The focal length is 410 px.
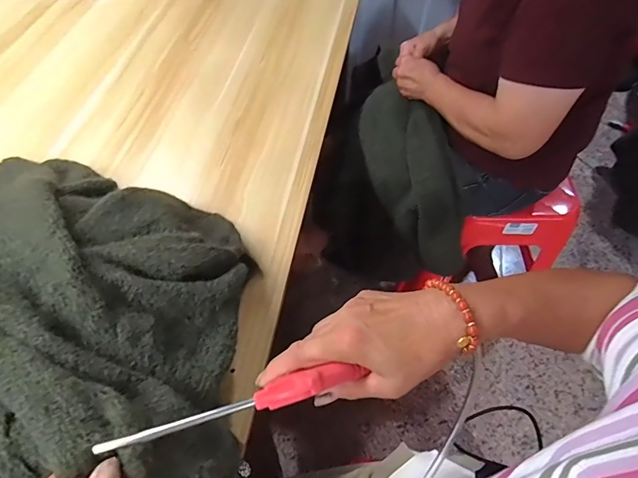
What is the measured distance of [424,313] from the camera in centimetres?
30.1

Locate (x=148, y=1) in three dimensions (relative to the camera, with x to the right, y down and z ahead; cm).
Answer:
(-35.8, -50.4, 89.1)

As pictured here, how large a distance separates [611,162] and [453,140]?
1.207 metres

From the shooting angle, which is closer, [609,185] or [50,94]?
[50,94]

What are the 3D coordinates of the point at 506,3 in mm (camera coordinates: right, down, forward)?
(243, -305, 517)

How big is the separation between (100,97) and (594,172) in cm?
167.2

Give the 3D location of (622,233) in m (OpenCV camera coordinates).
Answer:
(1.078, -0.018, 1.401)

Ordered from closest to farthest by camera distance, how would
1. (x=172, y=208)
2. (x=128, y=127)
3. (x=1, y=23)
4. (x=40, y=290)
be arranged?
(x=40, y=290) < (x=172, y=208) < (x=128, y=127) < (x=1, y=23)

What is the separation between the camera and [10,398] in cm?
32.1

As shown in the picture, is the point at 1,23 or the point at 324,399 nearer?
the point at 324,399

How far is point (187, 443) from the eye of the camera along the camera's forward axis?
33.6 cm

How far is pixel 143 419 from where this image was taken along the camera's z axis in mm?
319

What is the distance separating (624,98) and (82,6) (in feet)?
5.960

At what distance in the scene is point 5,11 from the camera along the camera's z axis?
0.860 meters

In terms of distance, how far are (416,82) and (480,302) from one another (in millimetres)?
522

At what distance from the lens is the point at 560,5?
62.1 centimetres

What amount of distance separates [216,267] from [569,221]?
0.822 metres

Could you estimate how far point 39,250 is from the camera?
0.387 meters

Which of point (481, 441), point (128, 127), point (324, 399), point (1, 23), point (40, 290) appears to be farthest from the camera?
point (481, 441)

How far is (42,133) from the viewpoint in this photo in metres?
0.672

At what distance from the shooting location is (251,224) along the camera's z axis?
586mm

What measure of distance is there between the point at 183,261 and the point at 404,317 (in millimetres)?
233

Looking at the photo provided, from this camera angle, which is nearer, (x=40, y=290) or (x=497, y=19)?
(x=40, y=290)
